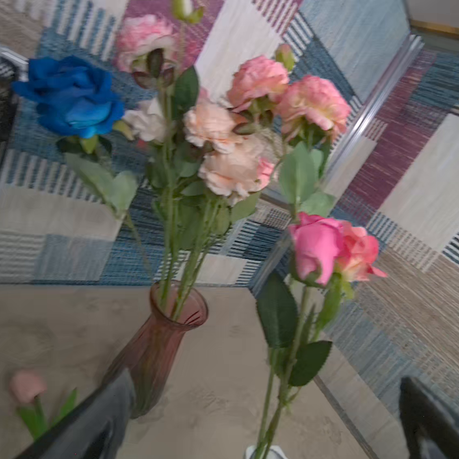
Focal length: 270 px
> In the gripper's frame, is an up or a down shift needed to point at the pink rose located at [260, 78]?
up
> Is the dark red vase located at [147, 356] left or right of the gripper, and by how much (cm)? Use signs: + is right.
-18.9
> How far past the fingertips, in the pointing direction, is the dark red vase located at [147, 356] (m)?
0.240
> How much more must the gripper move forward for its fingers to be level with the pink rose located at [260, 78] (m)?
0.263
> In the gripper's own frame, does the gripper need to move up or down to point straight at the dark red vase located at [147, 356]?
down
